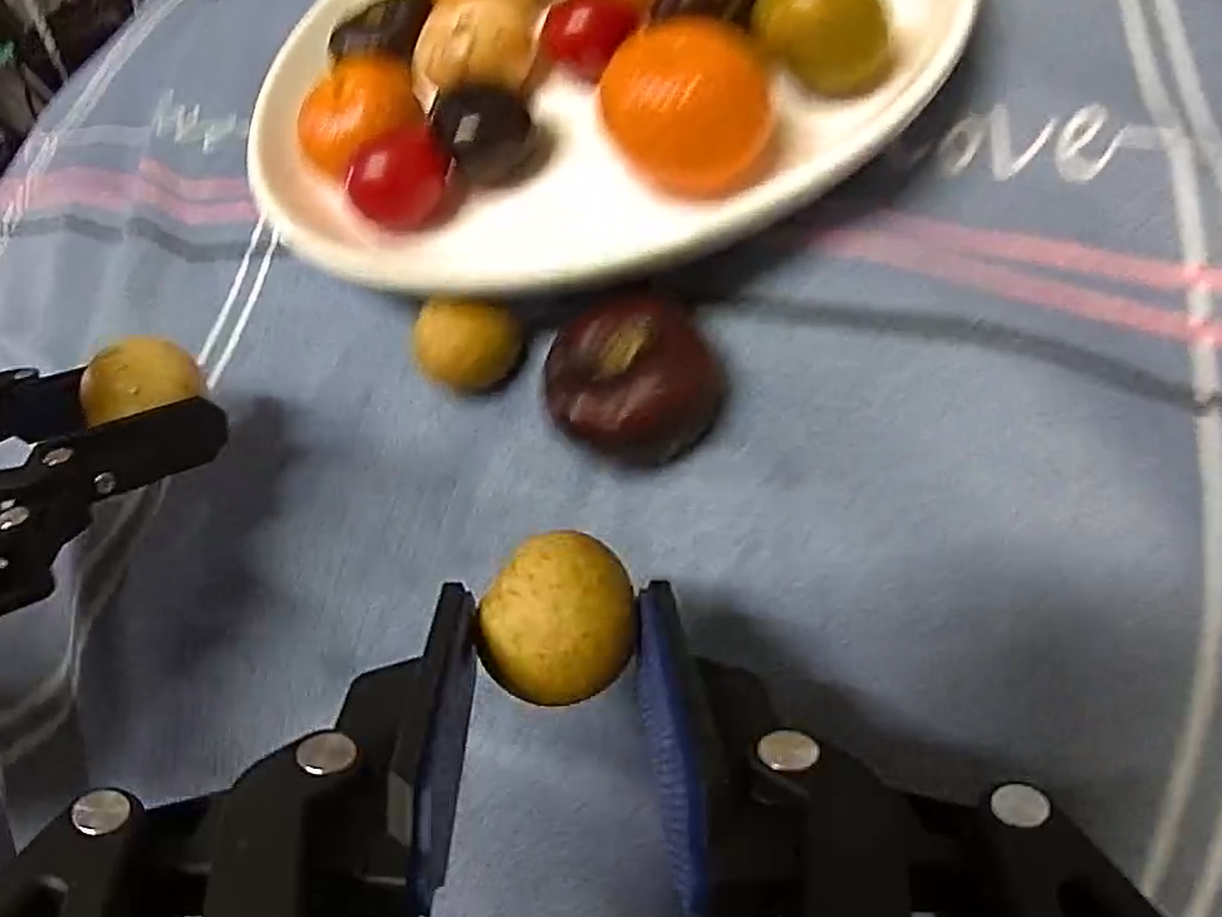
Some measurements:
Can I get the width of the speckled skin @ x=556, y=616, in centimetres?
2.4 cm
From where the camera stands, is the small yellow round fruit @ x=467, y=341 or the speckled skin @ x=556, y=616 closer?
the speckled skin
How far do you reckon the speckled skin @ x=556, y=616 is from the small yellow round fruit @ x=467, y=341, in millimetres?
99 mm
